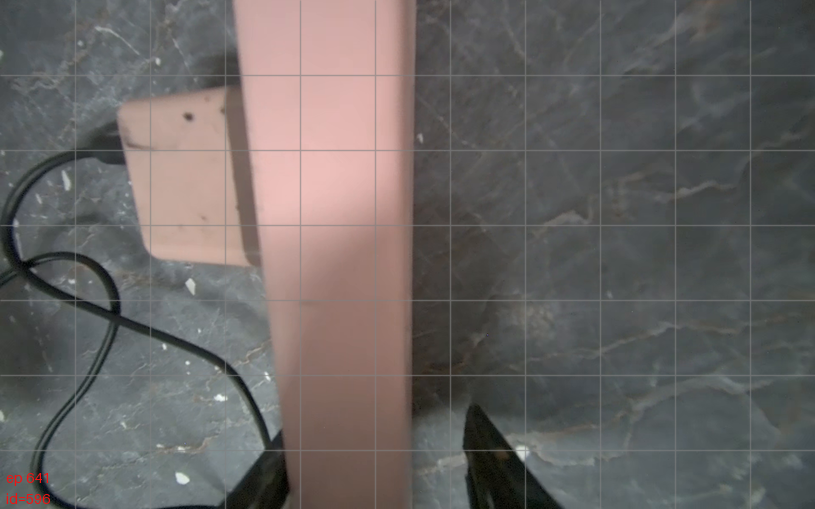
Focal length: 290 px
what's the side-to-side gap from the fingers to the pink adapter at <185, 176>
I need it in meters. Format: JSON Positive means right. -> {"right_m": -0.055}
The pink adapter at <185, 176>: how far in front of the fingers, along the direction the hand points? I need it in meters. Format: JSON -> {"estimate_m": 0.012}
